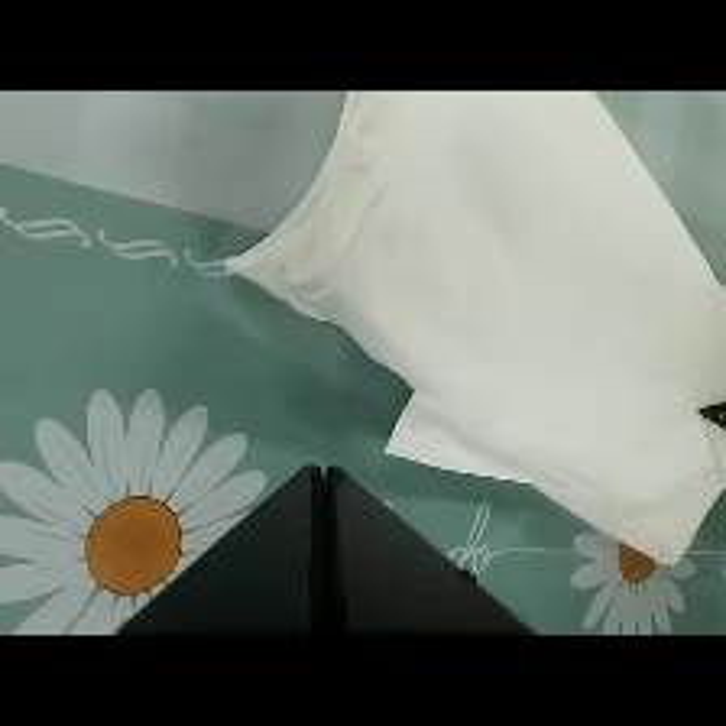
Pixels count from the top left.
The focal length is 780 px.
Has the point at <199, 202> got more than 0.4 m of space between it and the camera? Answer in JSON. -> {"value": false}
Find the distance between the point at <53, 513> and the point at <614, 458>. I need it in metres. Answer in JSON. -> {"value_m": 0.301}
Need to know the nearer one: the point at <53, 513> or the point at <614, 458>. Answer in JSON. -> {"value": "point at <53, 513>"}
how far away is the point at <422, 510> from the camera in this shot
I need it in metres. Answer in JSON. -> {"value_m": 0.378}
Any idea how far the point at <264, 140> is from the point at <199, 202>? I need it in metres. Answer in JSON. -> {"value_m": 0.040}
